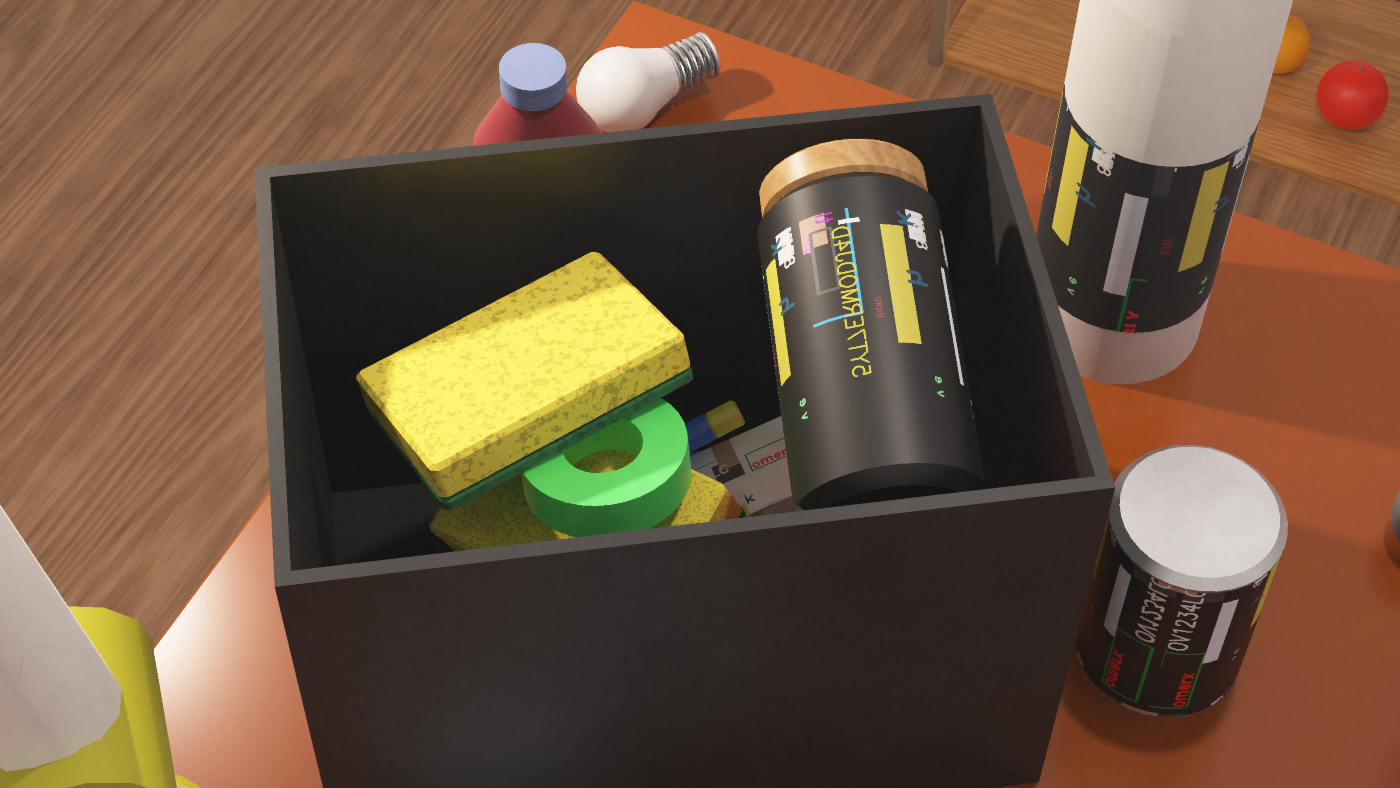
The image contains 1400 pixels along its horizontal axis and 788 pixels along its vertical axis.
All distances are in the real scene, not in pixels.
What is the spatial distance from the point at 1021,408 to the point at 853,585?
0.412 feet

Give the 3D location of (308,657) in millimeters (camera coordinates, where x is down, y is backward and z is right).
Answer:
(96, -857, -142)

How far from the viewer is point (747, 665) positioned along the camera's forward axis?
0.908 metres

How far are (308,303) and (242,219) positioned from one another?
1.497 m

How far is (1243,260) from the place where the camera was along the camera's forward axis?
1206mm

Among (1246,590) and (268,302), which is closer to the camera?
(268,302)

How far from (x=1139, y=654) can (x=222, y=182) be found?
5.476 feet

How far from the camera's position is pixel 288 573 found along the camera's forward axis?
822 mm

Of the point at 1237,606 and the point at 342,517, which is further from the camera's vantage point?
the point at 342,517

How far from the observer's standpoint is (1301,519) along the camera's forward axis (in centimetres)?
110.8

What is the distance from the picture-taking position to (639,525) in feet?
2.999

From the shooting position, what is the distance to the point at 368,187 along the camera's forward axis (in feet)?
3.114

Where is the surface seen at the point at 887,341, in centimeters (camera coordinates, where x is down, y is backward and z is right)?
(-1.9, -87.3, 6.9)

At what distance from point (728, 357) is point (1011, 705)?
0.213 m

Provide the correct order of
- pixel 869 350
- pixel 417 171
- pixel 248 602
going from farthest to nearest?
pixel 248 602 > pixel 417 171 > pixel 869 350

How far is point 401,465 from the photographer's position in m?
1.099

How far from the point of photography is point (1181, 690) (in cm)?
101.9
